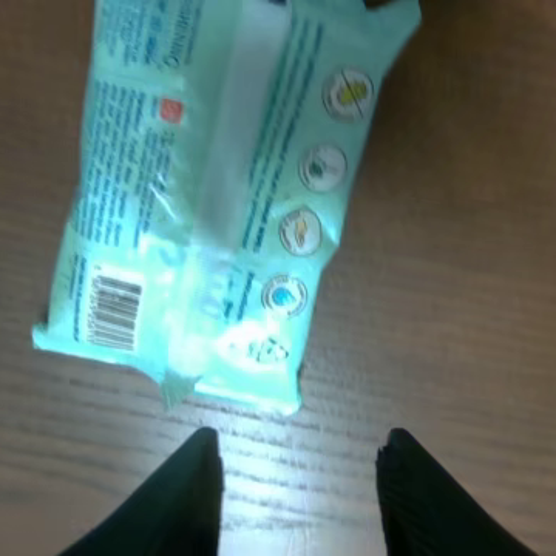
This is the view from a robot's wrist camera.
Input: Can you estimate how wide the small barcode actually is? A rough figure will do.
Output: 13 millimetres
